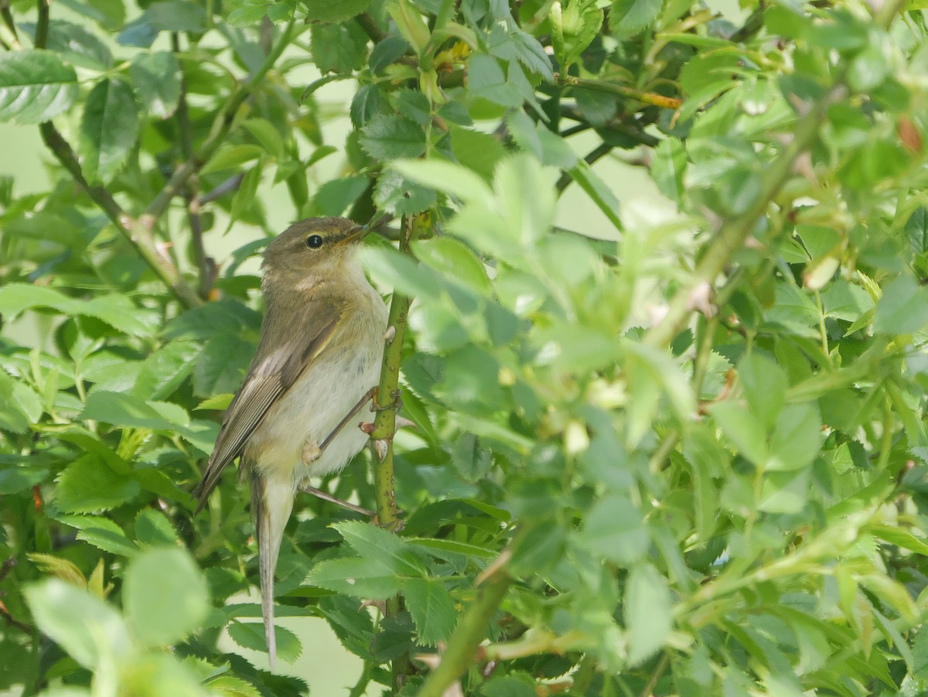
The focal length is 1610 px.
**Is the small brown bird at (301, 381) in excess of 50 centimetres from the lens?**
no

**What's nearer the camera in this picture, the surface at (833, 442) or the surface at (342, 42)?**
the surface at (833, 442)

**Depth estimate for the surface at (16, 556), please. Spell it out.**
twenty-nine centimetres

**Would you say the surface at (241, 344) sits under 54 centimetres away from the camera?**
yes

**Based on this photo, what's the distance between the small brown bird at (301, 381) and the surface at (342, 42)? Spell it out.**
thirteen centimetres

